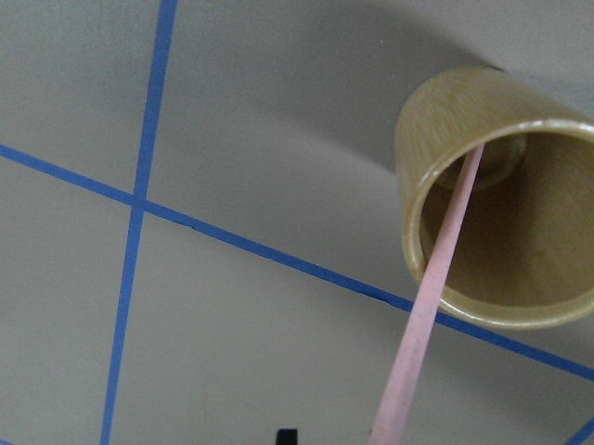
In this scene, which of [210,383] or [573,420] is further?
[210,383]

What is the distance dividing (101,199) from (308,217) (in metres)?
0.160

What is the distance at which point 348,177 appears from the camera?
0.933 ft

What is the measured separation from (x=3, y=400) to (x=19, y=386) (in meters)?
0.042

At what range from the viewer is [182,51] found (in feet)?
0.875

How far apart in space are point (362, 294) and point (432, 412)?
0.132 m

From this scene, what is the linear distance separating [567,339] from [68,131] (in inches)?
15.30

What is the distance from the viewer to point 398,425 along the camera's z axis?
117mm

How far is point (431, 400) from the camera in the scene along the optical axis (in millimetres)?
359

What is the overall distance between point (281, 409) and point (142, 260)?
189 millimetres

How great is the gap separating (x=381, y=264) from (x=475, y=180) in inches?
3.45

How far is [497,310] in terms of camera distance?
165mm

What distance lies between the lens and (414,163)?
0.162 metres

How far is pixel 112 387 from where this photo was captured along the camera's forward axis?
1.409ft

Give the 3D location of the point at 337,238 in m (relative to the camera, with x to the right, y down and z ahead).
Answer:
(0.028, 0.013, 0.307)

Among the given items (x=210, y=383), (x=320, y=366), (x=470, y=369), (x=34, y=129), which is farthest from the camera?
(x=210, y=383)

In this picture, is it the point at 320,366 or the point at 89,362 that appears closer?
the point at 320,366

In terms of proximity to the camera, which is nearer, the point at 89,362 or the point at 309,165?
the point at 309,165

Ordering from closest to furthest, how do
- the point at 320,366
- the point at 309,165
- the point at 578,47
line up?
the point at 578,47
the point at 309,165
the point at 320,366

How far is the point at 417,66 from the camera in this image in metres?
0.247

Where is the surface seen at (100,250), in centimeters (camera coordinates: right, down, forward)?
(-16.2, 2.4, 35.1)

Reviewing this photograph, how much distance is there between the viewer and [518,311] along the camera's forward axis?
163 millimetres

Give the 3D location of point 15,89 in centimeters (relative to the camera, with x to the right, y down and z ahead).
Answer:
(-19.8, -9.2, 29.9)
